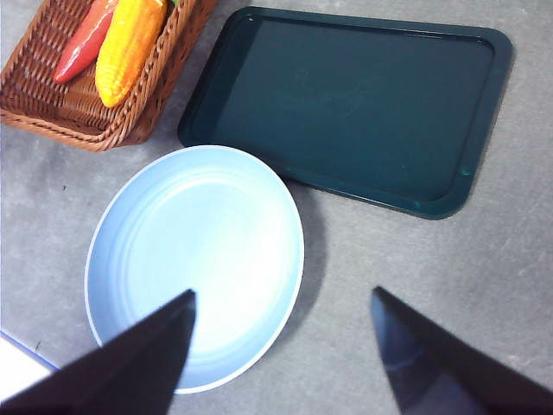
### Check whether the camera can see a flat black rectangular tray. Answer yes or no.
yes

